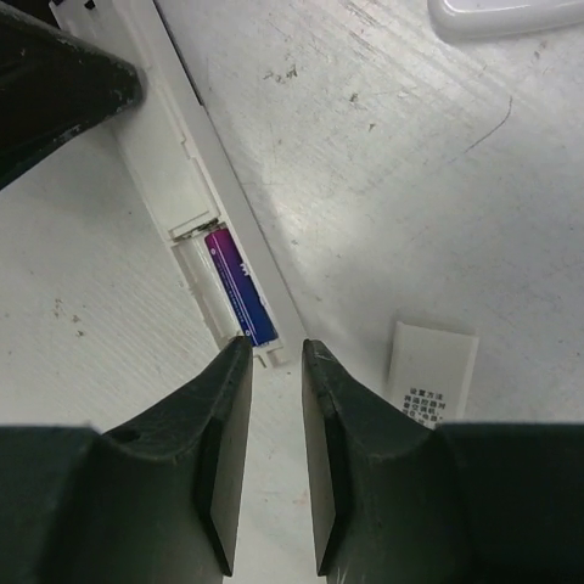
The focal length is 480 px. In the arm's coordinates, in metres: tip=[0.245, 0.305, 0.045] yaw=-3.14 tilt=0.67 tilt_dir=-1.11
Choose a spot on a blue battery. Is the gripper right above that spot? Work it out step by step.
Blue battery: at (256, 323)
Going straight down, the gripper lands at: (311, 311)
Gap right in the picture: about -0.015 m
Gap up in the picture: about 0.000 m
Picture right, in the arm's axes = (cos(yaw), sin(yaw)) = (cos(-3.14), sin(-3.14)) = (-1.000, -0.002)
Picture up, in the arm's axes = (-sin(yaw), cos(yaw)) = (0.002, -1.000)
Move = gap right * picture right + gap up * picture up = -0.015 * (-1.000, -0.002) + 0.000 * (0.002, -1.000) = (0.015, 0.000) m
New position = tip + move = (0.245, 0.305) + (0.015, 0.000) = (0.260, 0.305) m
Length of the move = sqrt(0.015^2 + 0.000^2) = 0.015 m
Lined up (within 0.02 m)? 0.015 < 0.02, so yes
